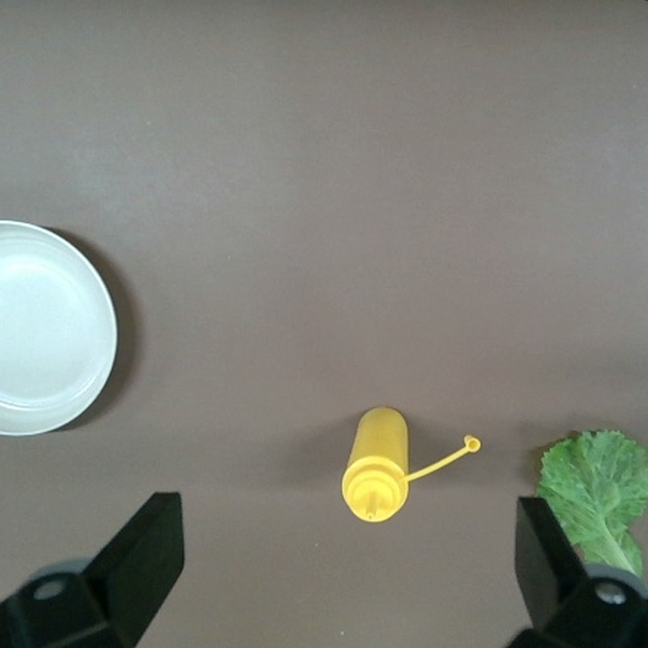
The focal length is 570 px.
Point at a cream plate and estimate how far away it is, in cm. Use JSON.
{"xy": [16, 322], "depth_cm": 53.5}
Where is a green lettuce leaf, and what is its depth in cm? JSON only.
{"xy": [595, 484], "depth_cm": 52.4}
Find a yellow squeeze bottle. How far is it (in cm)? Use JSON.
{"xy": [376, 476], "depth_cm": 39.6}
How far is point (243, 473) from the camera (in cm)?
55.1
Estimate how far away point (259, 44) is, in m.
0.51
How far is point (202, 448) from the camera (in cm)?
54.9
